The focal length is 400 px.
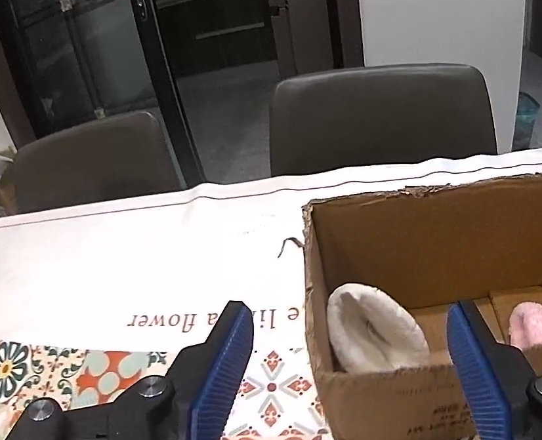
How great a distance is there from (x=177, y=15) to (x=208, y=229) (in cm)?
312.1

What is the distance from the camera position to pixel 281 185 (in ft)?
1.936

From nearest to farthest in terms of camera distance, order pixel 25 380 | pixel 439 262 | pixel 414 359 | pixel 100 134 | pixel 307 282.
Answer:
1. pixel 307 282
2. pixel 414 359
3. pixel 439 262
4. pixel 25 380
5. pixel 100 134

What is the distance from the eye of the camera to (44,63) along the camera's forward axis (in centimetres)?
146.7

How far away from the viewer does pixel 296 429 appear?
313 mm

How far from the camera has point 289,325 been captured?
401 mm

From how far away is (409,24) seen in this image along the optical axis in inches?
45.57

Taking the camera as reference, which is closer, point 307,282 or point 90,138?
point 307,282

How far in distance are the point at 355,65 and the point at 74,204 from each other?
3.278 ft

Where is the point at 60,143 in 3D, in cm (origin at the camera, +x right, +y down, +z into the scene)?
(-40.6, -13.6, 68.2)

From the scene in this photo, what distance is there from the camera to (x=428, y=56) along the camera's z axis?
1.218 m

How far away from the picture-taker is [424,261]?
0.324 m

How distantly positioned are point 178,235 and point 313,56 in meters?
1.144

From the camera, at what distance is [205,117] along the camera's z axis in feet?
8.756

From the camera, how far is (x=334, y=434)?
24.2cm

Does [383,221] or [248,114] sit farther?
[248,114]

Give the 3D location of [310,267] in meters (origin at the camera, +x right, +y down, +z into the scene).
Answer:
(0.024, 0.030, 0.248)

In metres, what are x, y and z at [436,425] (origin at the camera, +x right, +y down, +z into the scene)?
(0.105, 0.142, 0.232)

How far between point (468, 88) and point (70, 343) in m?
0.687

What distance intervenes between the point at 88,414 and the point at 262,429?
277 millimetres

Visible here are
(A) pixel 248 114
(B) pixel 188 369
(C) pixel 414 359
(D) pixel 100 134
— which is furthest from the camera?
(A) pixel 248 114

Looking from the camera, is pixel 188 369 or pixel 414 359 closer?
pixel 188 369

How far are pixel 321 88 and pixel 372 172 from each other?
0.166m
